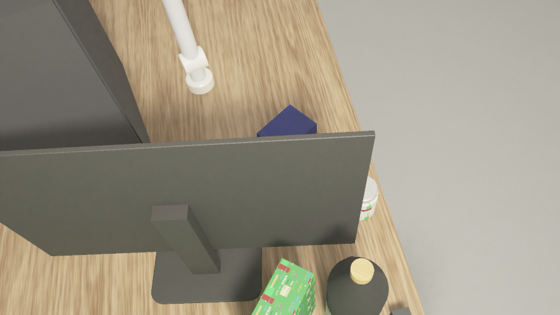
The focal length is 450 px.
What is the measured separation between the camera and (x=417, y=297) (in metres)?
0.864

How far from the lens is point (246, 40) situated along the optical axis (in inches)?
49.32

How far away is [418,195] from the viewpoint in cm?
184.5

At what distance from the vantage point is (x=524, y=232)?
5.684 feet

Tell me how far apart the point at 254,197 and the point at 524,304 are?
1.367 metres

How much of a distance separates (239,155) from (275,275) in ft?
0.729

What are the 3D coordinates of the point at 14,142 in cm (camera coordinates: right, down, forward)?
(-45.2, -2.5, 77.3)

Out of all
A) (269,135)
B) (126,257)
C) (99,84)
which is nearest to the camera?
(99,84)

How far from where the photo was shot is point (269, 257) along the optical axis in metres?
0.927

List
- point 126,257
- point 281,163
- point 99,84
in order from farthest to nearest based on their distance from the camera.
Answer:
point 126,257, point 99,84, point 281,163

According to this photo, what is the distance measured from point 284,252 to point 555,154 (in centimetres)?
151.3

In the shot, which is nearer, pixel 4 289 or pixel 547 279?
pixel 4 289

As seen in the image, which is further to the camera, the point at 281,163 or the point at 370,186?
the point at 370,186

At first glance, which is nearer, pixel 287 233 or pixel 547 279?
pixel 287 233

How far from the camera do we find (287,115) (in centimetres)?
106.3

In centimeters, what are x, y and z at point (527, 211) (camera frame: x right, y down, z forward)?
(97.0, 21.2, 177.5)

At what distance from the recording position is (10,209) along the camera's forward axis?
0.698 m

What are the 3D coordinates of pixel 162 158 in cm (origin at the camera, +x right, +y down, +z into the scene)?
(-14.9, 0.1, 57.7)

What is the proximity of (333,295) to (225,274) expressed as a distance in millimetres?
325

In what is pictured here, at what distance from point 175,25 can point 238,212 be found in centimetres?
49.5

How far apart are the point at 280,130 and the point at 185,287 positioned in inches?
15.59

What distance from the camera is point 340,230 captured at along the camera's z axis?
2.610 ft

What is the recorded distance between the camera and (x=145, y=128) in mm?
1110
